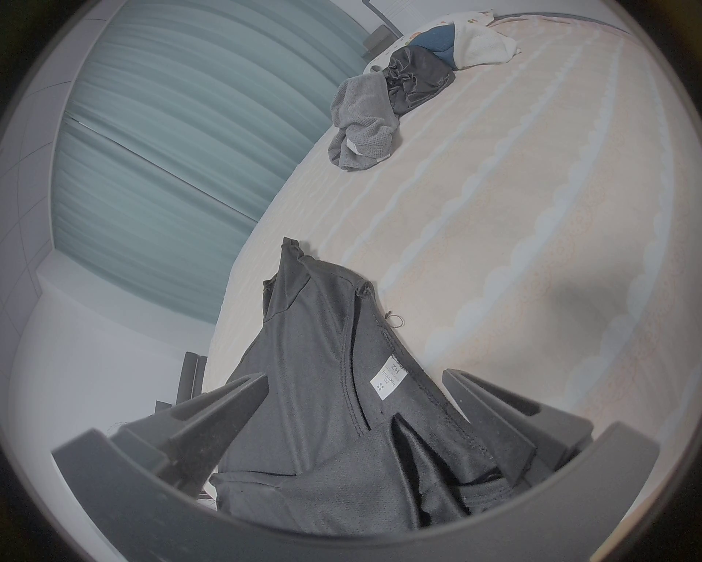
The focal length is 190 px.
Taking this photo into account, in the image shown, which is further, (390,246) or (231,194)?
(231,194)

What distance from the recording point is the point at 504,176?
122 mm

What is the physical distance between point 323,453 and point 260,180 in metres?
1.558

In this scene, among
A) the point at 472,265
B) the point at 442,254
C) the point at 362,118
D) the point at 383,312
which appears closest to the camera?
the point at 472,265

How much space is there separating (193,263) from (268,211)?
105.6 centimetres

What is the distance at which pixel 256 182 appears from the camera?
48.24 inches

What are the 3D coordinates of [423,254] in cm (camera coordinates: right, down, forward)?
(6.5, -2.4, 15.9)

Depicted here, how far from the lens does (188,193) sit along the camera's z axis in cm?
107.6

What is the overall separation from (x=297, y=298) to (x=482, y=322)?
25.2cm

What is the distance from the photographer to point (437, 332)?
0.412 ft

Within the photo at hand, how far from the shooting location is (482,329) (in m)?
0.104

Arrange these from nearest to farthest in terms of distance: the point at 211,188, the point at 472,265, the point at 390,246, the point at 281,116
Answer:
1. the point at 472,265
2. the point at 390,246
3. the point at 281,116
4. the point at 211,188

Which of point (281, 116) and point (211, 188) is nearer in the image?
point (281, 116)

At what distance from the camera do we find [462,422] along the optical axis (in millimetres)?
86

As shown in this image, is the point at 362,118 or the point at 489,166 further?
the point at 362,118

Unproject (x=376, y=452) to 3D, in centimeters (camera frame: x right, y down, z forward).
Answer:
(2.0, 12.8, 11.1)

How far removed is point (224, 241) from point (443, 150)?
173.2 centimetres

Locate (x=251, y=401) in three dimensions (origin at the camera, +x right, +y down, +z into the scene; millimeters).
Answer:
(-46, 56, 72)

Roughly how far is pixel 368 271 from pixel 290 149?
55.97 inches

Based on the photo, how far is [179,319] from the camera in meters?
1.794

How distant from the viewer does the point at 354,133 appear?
26.9 centimetres

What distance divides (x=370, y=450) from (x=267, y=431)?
191mm

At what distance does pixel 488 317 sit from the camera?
104 millimetres
